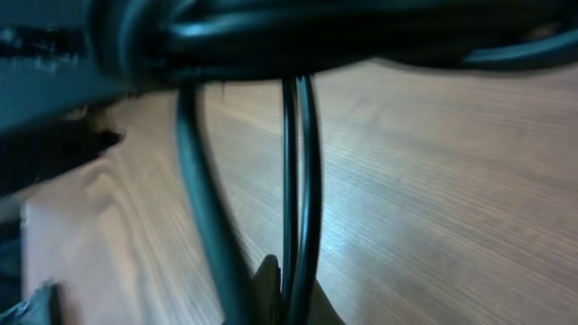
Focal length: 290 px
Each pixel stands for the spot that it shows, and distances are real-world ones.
Going straight from pixel (277,188) to pixel (327,195) covers 64 mm.
Measured from the camera, the farther of pixel (421,280) and pixel (277,188) is pixel (277,188).
Looking at pixel (32,283) and pixel (450,246), what sits nearer the lens is pixel (450,246).
Measured point to point, pixel (167,218) and pixel (32,283) are 264 mm apart.
Of the pair pixel (167,218) and pixel (74,40), the one farther out is pixel (167,218).
distance from pixel (74,40) to pixel (450,246) is roughly 251 mm
Seen from the camera, pixel (327,195) lies at a depth of 301 mm.
